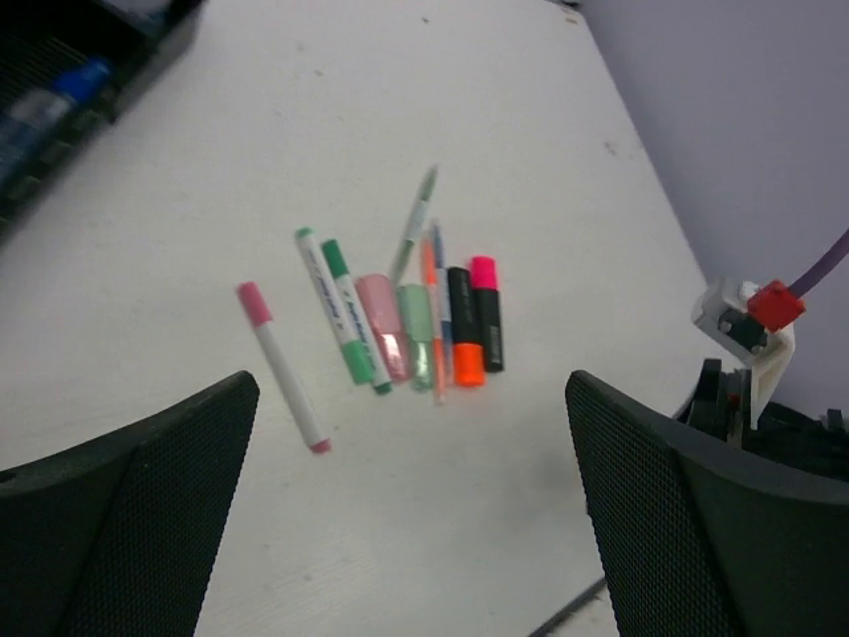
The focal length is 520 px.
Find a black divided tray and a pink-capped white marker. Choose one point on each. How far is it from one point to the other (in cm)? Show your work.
Black divided tray: at (48, 36), depth ≈ 32.2 cm
Pink-capped white marker: at (252, 299), depth ≈ 33.9 cm
Gap in the image plane ≈ 20.6 cm
Depth gap = 33.9 − 32.2 = 1.7 cm
Total distance = √(gap in the image plane² + depth gap²) = √(20.6² + 1.7²) = 20.7 cm
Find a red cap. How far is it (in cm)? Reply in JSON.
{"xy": [482, 266], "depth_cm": 46.5}
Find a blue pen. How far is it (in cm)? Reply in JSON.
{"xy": [434, 226], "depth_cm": 46.7}
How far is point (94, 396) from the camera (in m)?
0.277
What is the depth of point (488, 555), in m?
0.381
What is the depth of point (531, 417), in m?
0.452
